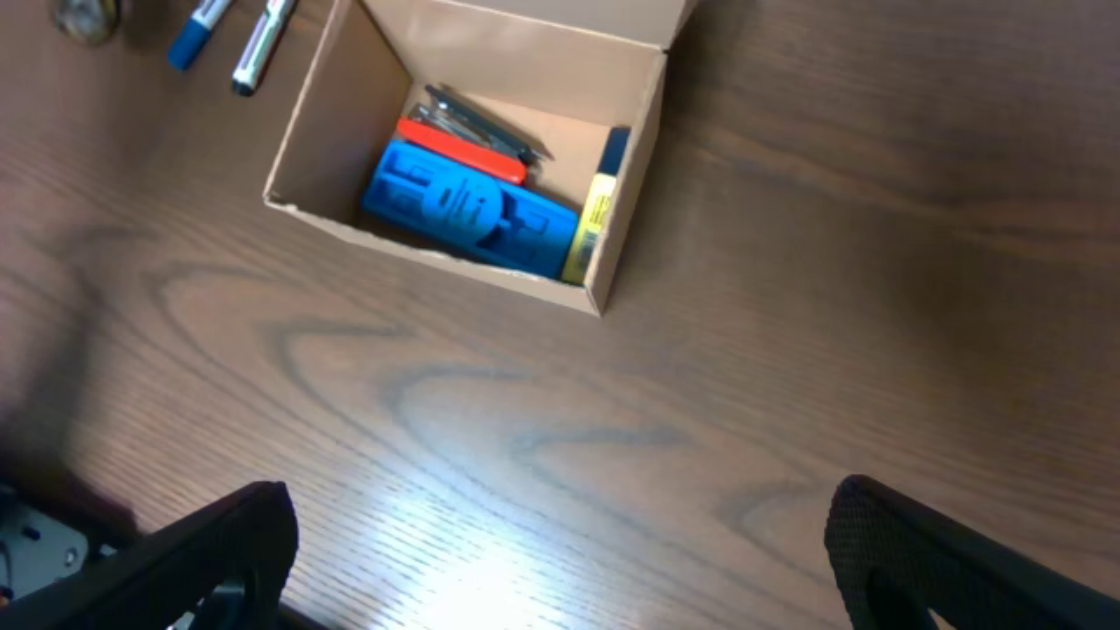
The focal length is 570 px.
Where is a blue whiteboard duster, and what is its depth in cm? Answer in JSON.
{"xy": [429, 193], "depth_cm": 37.5}
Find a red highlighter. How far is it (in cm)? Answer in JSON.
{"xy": [476, 156], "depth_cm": 37.9}
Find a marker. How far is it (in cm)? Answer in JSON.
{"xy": [193, 37], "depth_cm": 43.9}
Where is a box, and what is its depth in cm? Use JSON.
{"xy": [553, 62], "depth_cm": 33.8}
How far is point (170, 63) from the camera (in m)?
0.452
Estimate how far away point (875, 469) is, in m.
0.344
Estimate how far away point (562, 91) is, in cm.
36.9
